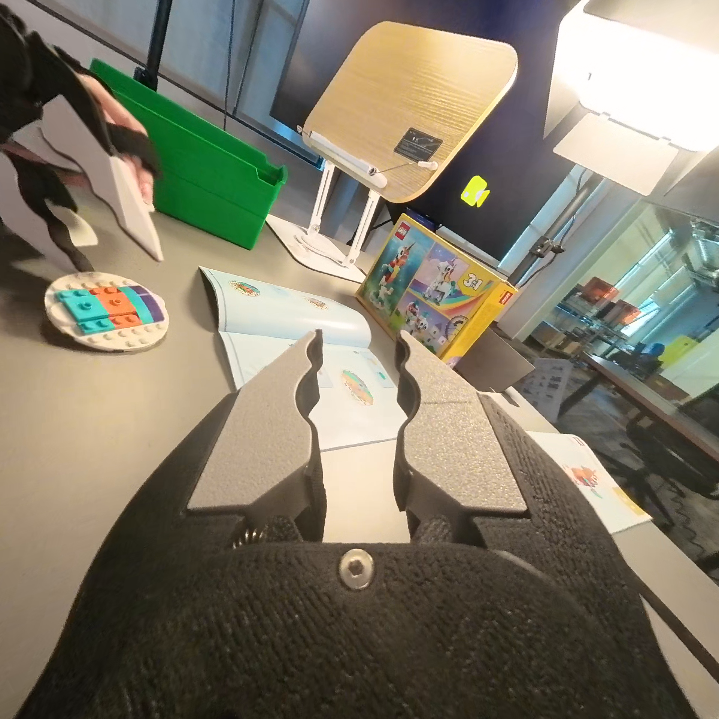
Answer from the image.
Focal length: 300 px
6.6 in: is pixel <288, 400> farther than that from the camera? Answer yes or no. Answer: No
Depth estimate for pixel <322, 284>, please. (Unit: inches) Just the number. Answer: 18.3
Along the optical axis, what's the offset from pixel <330, 523> to pixel <536, 86> in inches? Just the number. Answer: 50.6
